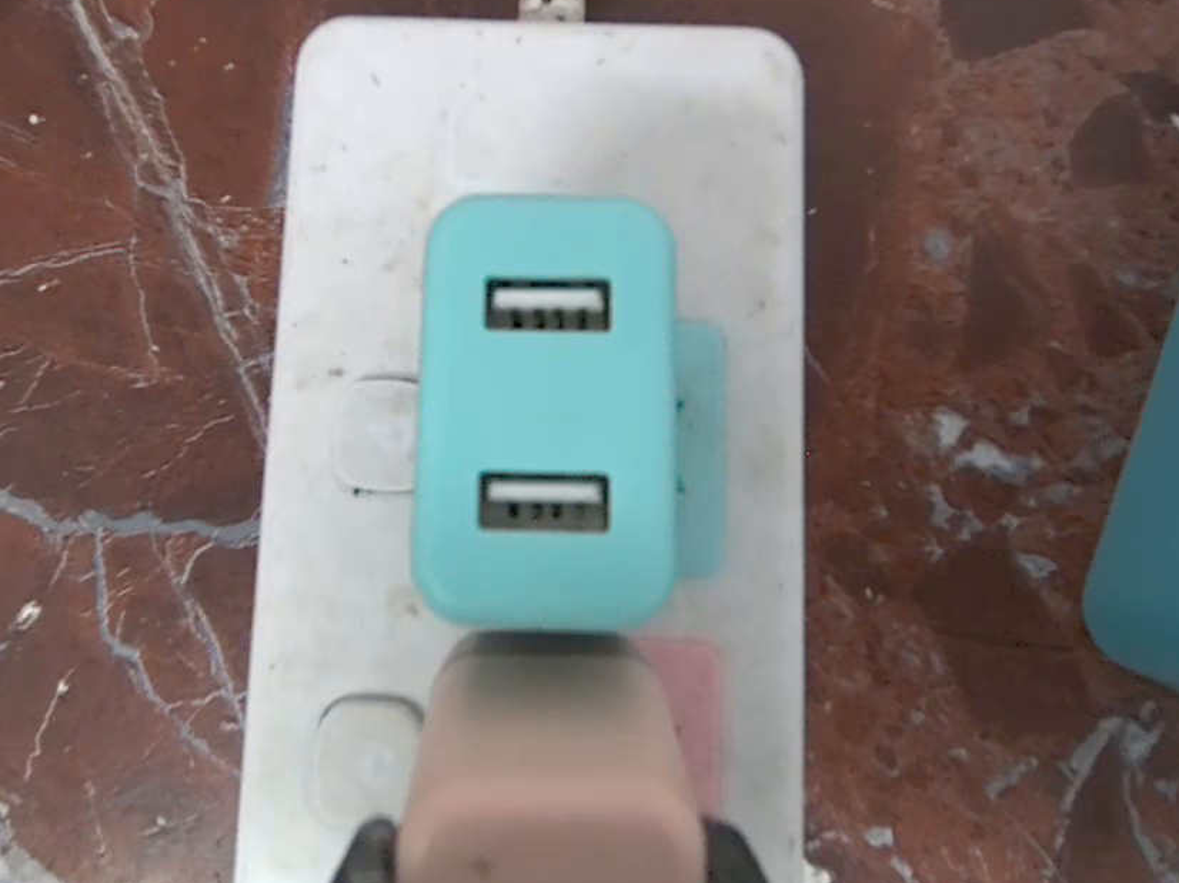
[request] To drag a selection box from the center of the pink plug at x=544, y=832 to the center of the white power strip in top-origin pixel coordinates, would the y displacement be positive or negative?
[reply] negative
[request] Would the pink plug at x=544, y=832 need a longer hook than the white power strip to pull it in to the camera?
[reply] no
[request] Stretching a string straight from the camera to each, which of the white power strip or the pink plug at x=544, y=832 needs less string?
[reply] the pink plug
